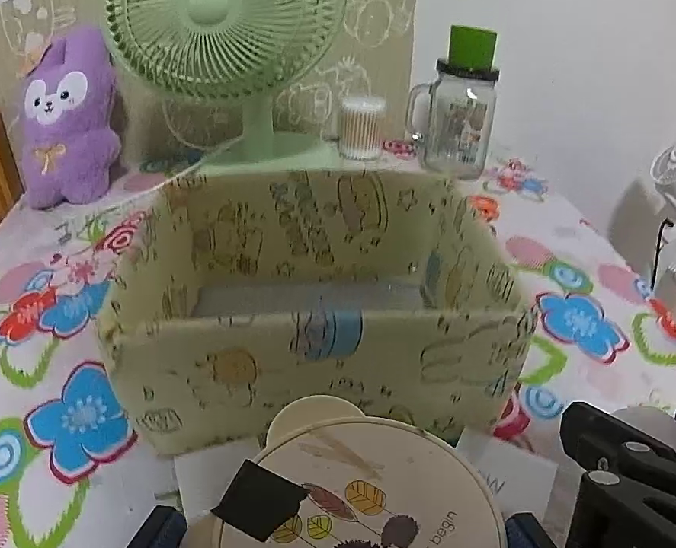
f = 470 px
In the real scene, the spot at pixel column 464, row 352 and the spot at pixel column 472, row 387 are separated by 1.0 inches, point to point.
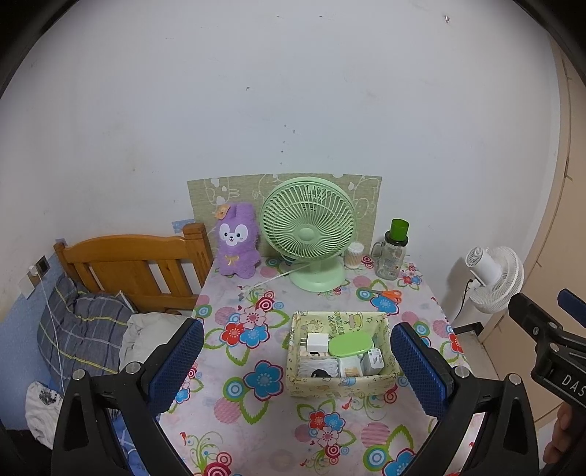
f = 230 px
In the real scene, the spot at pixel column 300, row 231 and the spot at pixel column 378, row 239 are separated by 15.4 inches, point to point.
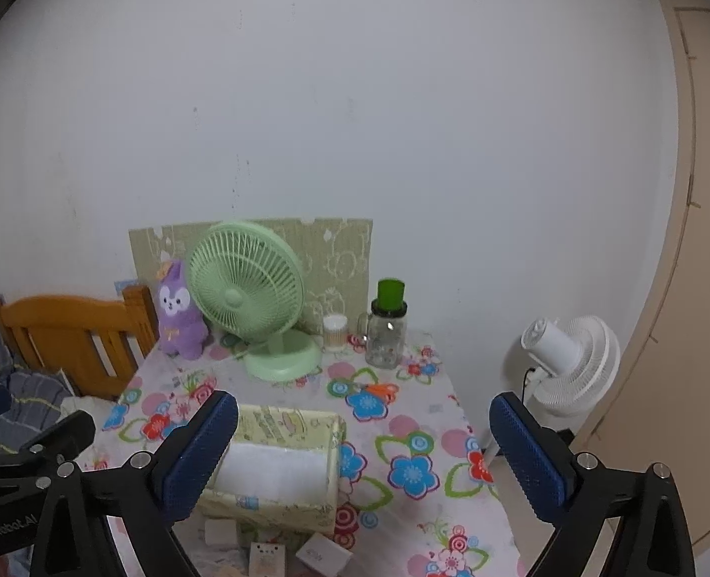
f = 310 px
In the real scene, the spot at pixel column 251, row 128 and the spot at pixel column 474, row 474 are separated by 29.6 inches, point to point.
